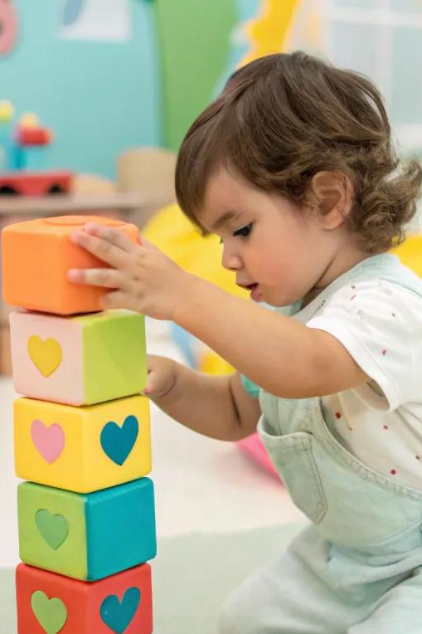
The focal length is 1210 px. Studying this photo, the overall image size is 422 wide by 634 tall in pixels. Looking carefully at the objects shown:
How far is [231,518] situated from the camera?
152 cm

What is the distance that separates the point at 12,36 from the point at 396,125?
1.19 m

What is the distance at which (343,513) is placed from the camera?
1015 millimetres

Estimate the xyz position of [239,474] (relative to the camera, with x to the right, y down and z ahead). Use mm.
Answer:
(40, 221, 1706)

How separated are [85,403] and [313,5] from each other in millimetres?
2153

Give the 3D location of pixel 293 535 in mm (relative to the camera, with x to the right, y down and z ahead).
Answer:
(99, 261, 1448)

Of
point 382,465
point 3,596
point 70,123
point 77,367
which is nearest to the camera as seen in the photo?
point 77,367

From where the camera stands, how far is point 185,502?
62.2 inches

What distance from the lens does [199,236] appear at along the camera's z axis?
231cm

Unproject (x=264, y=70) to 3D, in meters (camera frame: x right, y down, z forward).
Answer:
(0.04, -0.19, 0.96)

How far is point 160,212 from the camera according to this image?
261cm

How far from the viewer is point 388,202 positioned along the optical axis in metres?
0.98

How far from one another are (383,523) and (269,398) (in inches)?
5.6

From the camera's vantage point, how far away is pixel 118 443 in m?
0.84

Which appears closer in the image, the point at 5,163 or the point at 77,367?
the point at 77,367

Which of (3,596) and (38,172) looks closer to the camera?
(3,596)

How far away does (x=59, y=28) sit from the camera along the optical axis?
108 inches

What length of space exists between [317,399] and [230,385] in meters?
0.15

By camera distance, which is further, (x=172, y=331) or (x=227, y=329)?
(x=172, y=331)

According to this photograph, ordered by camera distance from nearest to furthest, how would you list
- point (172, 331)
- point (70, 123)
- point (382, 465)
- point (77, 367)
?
1. point (77, 367)
2. point (382, 465)
3. point (172, 331)
4. point (70, 123)

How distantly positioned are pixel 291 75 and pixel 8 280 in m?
0.28

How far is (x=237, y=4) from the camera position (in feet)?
9.93

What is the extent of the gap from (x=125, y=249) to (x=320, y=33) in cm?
231
